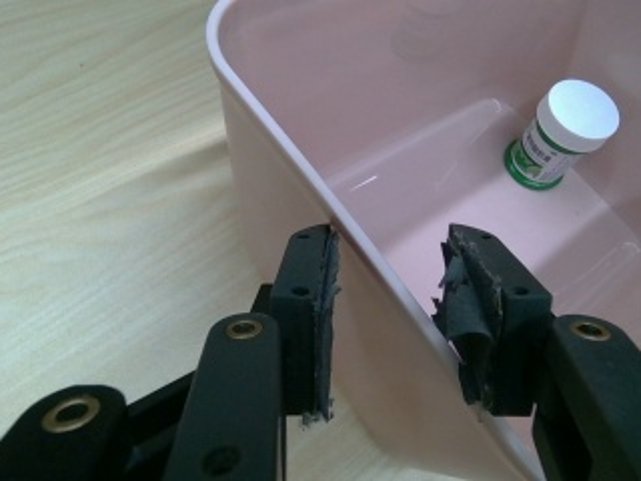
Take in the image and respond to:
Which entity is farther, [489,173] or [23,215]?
[489,173]

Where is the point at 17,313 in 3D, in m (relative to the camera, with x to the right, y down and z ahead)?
(-0.133, 0.032, 0.200)

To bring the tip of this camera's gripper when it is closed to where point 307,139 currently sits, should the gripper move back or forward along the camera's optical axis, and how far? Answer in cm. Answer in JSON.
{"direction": "forward", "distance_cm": 9.5}

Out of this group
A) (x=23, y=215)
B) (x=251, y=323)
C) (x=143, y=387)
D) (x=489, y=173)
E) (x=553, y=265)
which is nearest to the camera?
(x=251, y=323)

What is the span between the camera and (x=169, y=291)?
21.1 cm

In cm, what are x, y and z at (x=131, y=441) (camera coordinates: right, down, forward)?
(-2.6, 2.8, 6.2)

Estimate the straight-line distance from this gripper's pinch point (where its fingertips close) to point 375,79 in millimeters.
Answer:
120

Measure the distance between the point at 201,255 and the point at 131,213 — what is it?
4.2cm

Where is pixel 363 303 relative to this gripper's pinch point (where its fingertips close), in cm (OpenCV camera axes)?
(-0.8, 0.7, -1.5)

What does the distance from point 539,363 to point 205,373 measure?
5.3cm

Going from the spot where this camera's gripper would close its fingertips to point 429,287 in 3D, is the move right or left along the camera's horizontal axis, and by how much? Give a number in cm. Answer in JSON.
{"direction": "right", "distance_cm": 4.0}

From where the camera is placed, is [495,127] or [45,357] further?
[495,127]

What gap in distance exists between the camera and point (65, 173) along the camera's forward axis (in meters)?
0.233

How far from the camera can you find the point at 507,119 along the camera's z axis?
0.284 m

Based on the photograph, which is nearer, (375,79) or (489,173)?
(375,79)

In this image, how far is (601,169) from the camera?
25.3cm

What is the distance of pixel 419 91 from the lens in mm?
236

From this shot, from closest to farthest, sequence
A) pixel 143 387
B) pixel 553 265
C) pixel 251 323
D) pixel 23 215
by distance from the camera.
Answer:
pixel 251 323 → pixel 143 387 → pixel 23 215 → pixel 553 265

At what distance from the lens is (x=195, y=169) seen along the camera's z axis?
0.242m

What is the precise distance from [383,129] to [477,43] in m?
0.069

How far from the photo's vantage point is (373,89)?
0.672ft

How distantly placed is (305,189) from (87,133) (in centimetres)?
20.1

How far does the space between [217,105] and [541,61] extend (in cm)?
19.6

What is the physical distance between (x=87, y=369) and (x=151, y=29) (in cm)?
21.1

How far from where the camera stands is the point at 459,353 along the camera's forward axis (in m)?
0.078

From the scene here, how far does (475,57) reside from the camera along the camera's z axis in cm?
24.4

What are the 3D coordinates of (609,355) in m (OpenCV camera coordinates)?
(0.041, 0.016, 0.059)
